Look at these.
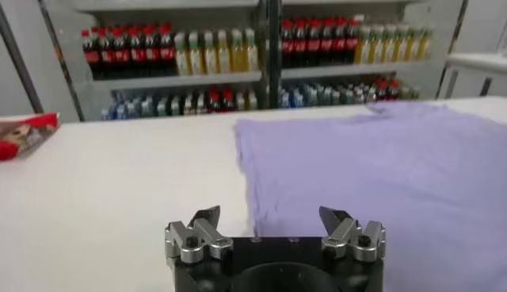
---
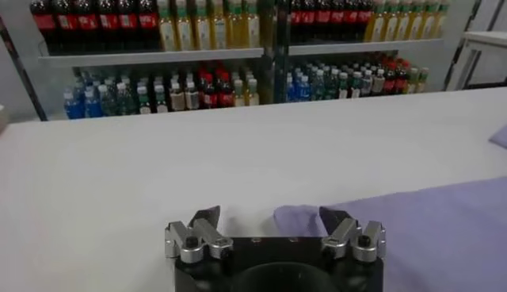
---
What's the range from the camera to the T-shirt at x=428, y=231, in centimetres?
23.5 centimeters.
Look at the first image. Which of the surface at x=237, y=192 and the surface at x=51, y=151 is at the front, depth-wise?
The surface at x=237, y=192.
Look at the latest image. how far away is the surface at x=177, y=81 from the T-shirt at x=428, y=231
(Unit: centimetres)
119.9 centimeters.
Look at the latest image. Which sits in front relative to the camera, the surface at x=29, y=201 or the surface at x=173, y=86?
The surface at x=29, y=201.
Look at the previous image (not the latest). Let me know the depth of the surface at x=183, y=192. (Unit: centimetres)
38.3 centimeters.
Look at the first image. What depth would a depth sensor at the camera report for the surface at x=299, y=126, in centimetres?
57.3 centimeters.
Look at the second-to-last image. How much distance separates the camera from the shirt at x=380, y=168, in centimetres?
42.5 centimeters.
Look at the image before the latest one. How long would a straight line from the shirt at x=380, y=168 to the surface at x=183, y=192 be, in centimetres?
31.5 centimeters.
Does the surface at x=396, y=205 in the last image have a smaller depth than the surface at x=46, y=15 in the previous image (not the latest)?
Yes.
